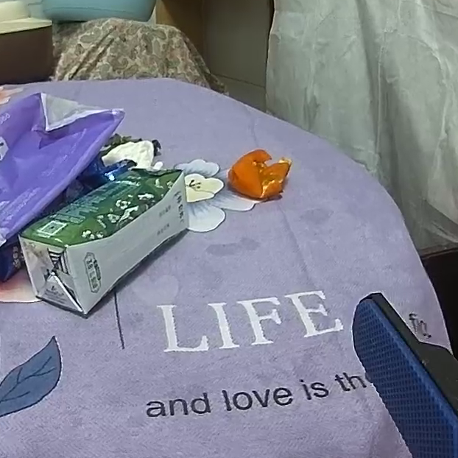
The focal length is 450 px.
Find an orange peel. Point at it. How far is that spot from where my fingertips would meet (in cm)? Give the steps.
Where the fingertips would meet: pixel (171, 290), depth ≈ 13.1 cm
Orange peel: pixel (259, 176), depth ≈ 38.0 cm
Ahead = object depth − fingertip depth = 38.0 − 13.1 = 24.9 cm
Right of the fingertips ≈ 7.4 cm
Down from the fingertips ≈ -3.2 cm
Distance = √(ahead² + right² + down²) = √(24.9² + 7.4² + (-3.2)²) = 26.2 cm
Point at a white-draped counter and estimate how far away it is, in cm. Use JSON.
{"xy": [428, 91], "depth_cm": 62.0}
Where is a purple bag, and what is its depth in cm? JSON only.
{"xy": [23, 157], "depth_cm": 33.0}
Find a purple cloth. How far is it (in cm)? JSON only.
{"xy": [244, 452], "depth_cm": 16.1}
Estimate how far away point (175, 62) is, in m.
1.059
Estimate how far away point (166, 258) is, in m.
0.302
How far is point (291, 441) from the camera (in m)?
0.164
